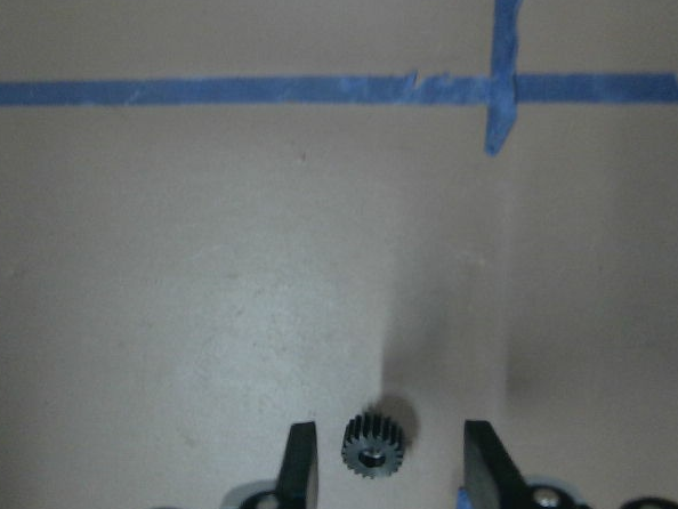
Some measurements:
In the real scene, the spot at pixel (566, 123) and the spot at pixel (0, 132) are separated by 22.6 cm, point to point.
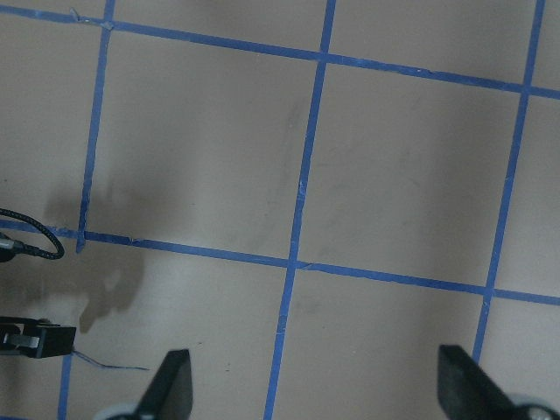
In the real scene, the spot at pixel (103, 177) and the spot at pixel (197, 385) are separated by 27.0 cm, point to point.
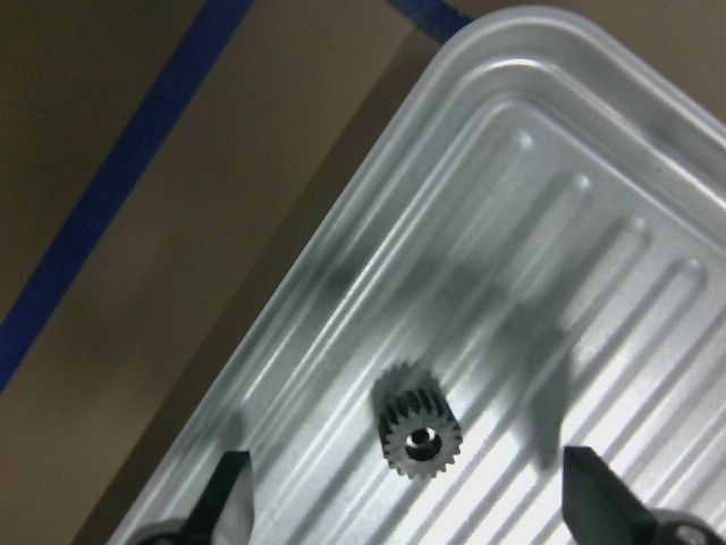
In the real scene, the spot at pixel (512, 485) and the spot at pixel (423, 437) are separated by 3.3 cm, point to point.
